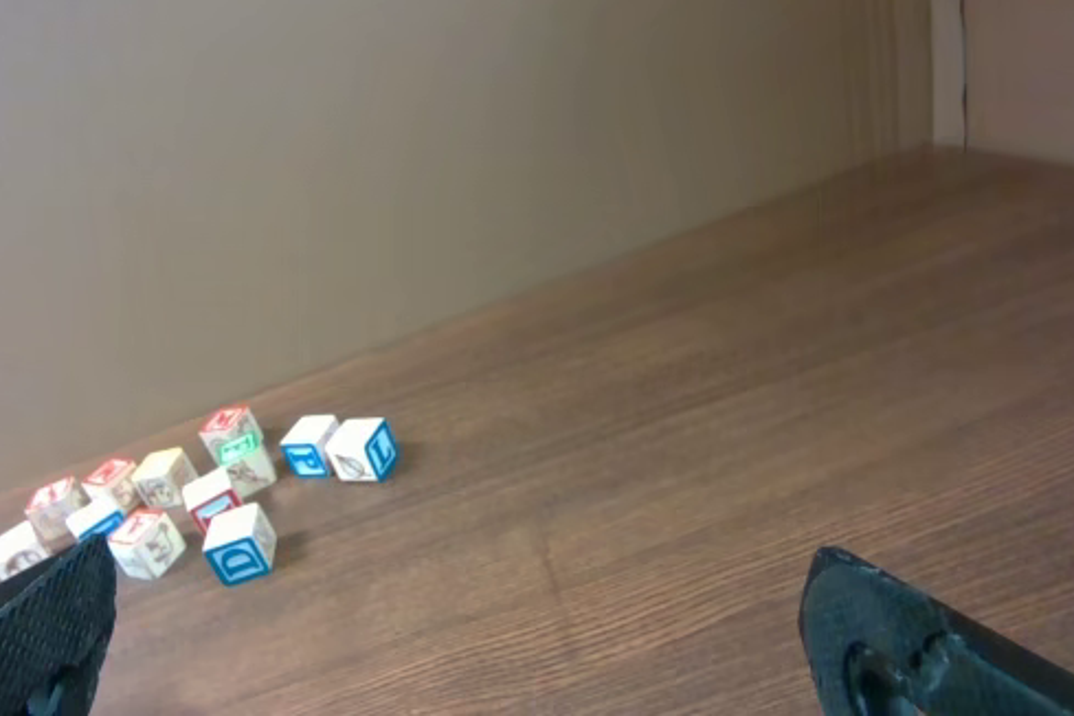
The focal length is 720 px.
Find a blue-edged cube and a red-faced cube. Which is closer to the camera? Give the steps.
Blue-edged cube: pixel (238, 547), depth ≈ 40.1 cm
Red-faced cube: pixel (209, 495), depth ≈ 45.0 cm
Comparison: 40.1 < 45.0
Answer: blue-edged cube
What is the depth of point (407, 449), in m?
0.479
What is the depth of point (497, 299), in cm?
65.0
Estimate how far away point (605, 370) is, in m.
0.487
